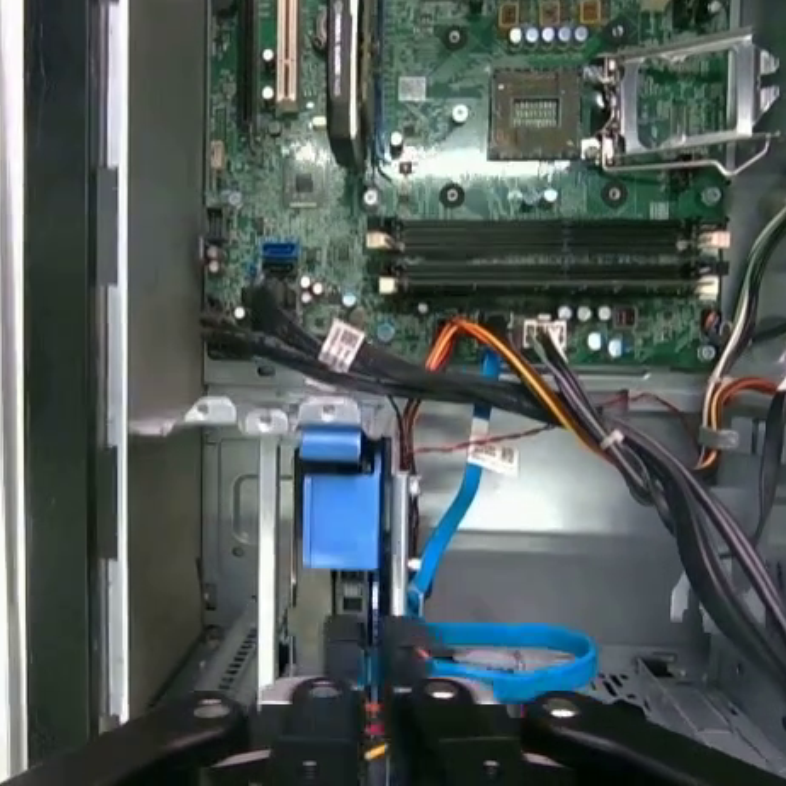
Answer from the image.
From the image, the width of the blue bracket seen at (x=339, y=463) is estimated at 0.9 in.
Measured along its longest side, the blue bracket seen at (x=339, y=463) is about 1.6 in.
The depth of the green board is 13.1 in.
